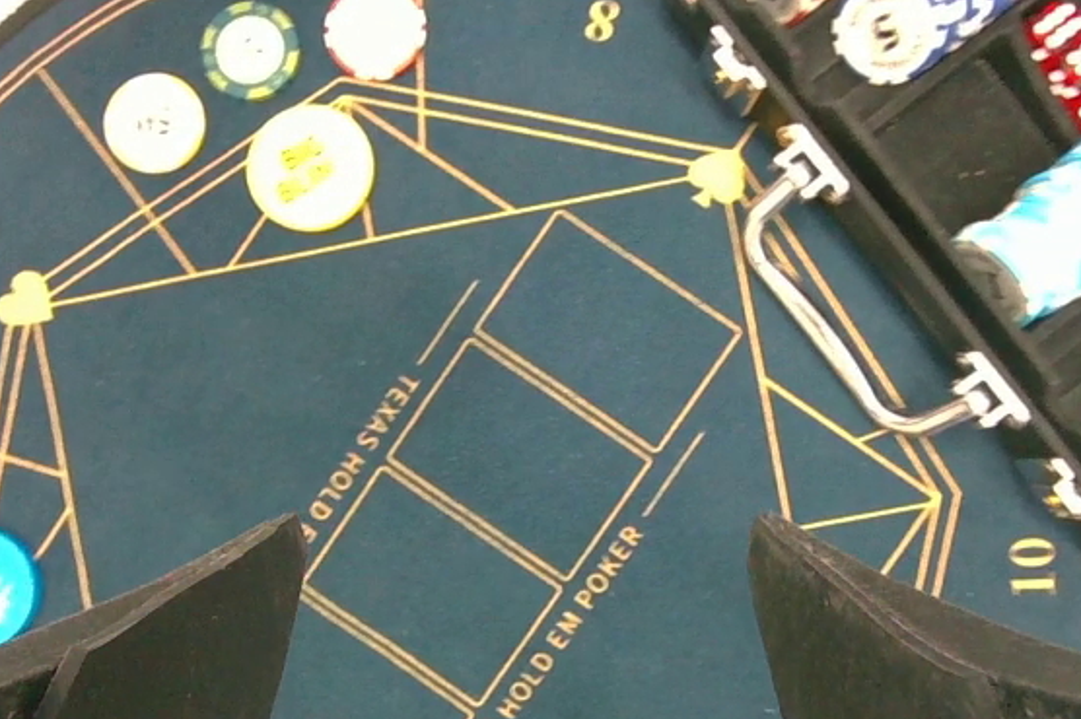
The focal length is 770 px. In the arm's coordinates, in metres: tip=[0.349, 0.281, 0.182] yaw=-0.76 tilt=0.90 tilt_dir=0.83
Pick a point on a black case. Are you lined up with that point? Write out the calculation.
Black case: pixel (938, 148)
Going straight down, the gripper lands at: (550, 497)
Error right in the picture ≈ 0.155 m
Error up in the picture ≈ 0.135 m
Picture right, in the arm's axes = (cos(yaw), sin(yaw)) = (cos(-0.76), sin(-0.76)) = (0.725, -0.689)
Picture up, in the arm's axes = (-sin(yaw), cos(yaw)) = (0.689, 0.725)
Move = error right × picture right + error up × picture up = 0.155 × (0.725, -0.689) + 0.135 × (0.689, 0.725) = (0.205, -0.009) m
Target = tip + move = (0.349, 0.281) + (0.205, -0.009) = (0.554, 0.272) m
Distance to move = √(0.205² + (-0.009)²) = 0.205 m
Lined up (within 0.02 m)? 0.205 ≥ 0.02, so no
